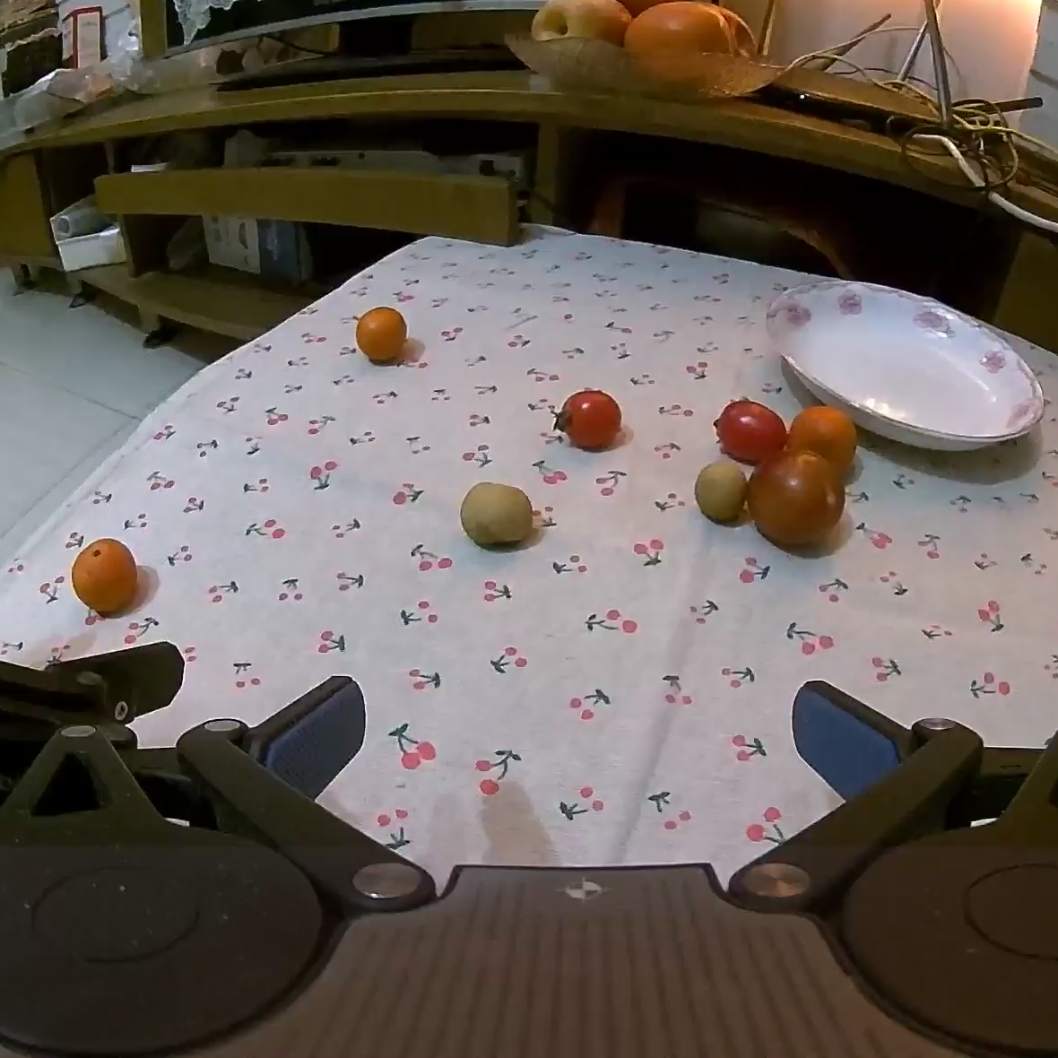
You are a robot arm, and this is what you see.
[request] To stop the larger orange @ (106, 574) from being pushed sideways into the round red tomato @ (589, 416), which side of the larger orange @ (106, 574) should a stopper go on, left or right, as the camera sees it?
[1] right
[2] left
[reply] 1
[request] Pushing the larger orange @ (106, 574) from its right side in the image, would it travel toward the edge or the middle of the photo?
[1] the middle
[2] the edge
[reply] 2
